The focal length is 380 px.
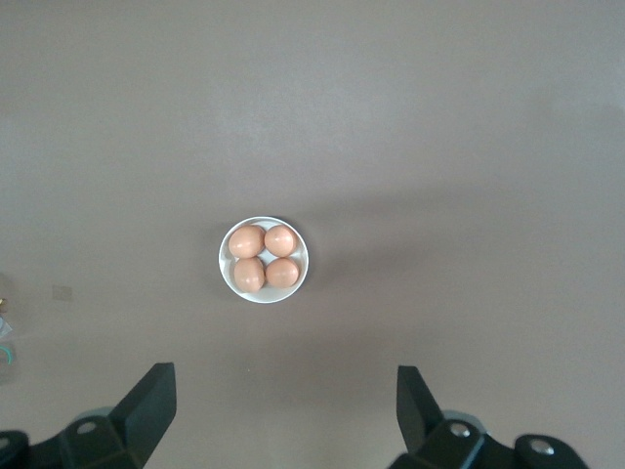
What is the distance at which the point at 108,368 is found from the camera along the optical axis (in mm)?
590

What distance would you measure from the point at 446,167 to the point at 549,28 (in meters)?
0.215

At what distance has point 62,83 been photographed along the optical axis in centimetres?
50.4

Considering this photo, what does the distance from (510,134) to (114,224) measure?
0.570 metres

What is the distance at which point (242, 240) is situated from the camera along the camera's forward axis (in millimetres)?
496

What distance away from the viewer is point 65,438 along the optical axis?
0.102m

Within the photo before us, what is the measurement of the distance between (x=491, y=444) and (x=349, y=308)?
1.521ft

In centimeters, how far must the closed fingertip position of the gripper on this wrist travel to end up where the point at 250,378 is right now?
46.6

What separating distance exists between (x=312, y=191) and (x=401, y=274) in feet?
0.583

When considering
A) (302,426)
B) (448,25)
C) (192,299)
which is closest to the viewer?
(448,25)

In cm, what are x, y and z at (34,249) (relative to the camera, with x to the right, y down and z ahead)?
(-41.3, 2.0, 55.1)

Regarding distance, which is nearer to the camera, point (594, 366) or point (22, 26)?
point (22, 26)

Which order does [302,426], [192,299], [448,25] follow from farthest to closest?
[302,426] > [192,299] > [448,25]

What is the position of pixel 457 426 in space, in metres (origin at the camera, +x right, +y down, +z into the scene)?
(0.040, 0.053, 0.104)

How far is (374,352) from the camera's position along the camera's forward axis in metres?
0.580

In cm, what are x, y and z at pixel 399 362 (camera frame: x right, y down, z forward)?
(13.1, 19.6, 58.3)

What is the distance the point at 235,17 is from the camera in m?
0.486

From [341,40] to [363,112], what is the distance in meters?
0.096

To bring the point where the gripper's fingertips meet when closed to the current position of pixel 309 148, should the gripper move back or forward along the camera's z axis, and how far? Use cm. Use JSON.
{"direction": "forward", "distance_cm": 35.5}

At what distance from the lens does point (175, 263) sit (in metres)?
0.554

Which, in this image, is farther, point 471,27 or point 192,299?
point 192,299

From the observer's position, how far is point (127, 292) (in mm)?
564

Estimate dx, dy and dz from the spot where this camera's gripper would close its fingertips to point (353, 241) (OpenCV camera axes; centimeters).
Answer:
(6.6, -5.1, 38.1)

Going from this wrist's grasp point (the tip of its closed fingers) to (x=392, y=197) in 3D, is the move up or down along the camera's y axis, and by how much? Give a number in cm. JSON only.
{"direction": "up", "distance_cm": 11.3}

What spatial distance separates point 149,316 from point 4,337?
0.766 feet

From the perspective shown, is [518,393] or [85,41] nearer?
[85,41]

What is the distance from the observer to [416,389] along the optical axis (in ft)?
0.414
